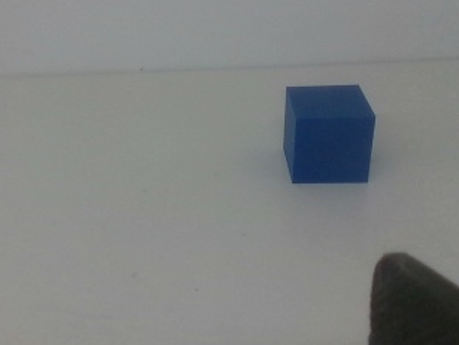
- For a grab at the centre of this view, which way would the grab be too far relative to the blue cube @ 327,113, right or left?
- left
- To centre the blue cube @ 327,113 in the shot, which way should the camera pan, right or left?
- right
